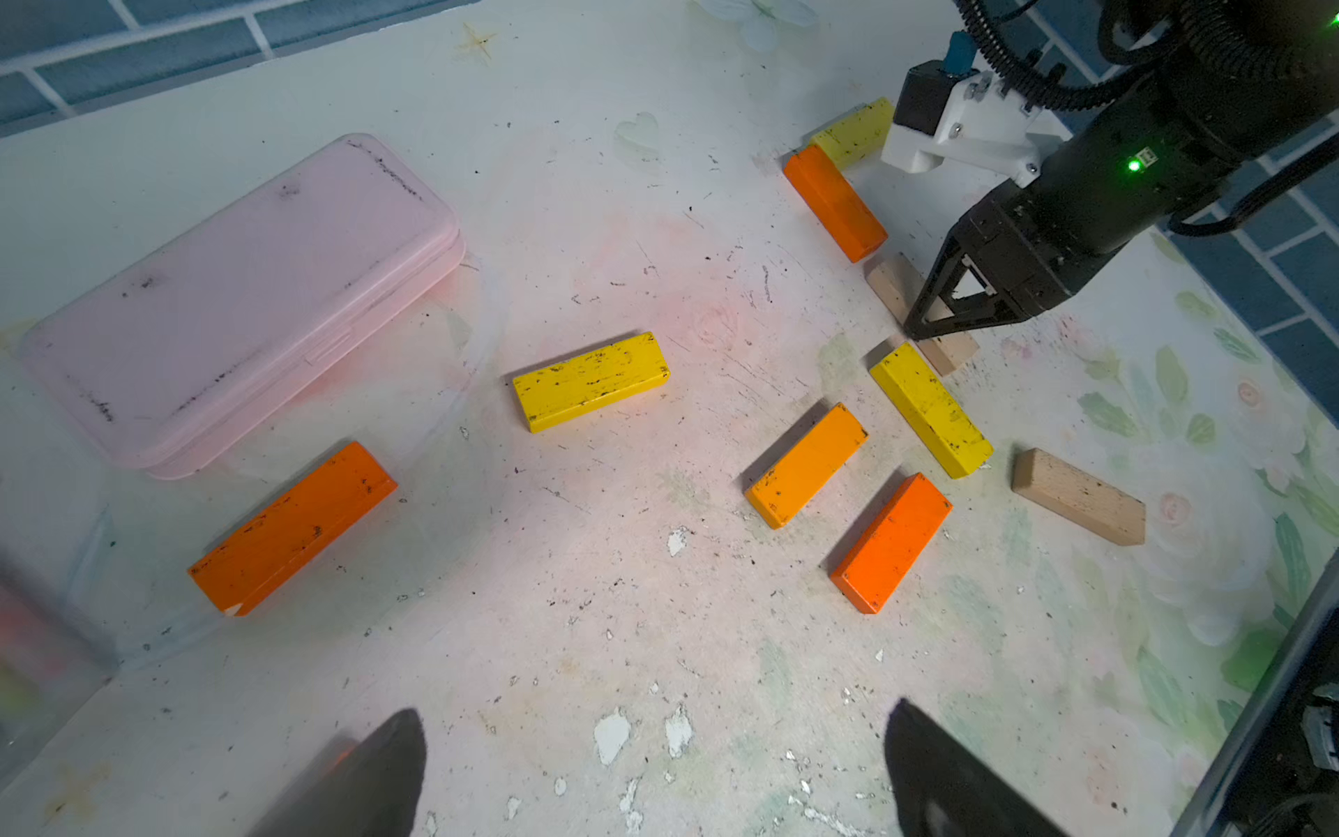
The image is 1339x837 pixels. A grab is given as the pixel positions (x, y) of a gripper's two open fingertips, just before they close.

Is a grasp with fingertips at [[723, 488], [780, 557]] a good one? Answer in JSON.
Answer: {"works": false, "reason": "slips"}

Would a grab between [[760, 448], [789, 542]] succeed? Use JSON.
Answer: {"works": true}

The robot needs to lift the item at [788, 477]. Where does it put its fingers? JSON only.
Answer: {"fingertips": [[776, 433], [831, 498]]}

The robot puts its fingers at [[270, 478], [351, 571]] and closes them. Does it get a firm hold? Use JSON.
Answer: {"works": true}

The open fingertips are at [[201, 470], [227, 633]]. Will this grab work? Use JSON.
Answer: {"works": false, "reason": "slips"}

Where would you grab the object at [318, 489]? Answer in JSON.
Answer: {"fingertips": [[274, 488], [338, 567]]}

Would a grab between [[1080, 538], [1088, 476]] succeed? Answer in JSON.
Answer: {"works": true}

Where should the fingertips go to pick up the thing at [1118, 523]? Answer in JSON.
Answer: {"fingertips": [[1080, 462], [1080, 550]]}

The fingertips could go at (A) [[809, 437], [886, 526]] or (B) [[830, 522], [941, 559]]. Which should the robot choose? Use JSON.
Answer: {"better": "B", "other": "finger_hits_object"}

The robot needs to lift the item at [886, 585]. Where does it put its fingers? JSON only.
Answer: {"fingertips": [[857, 508], [917, 574]]}

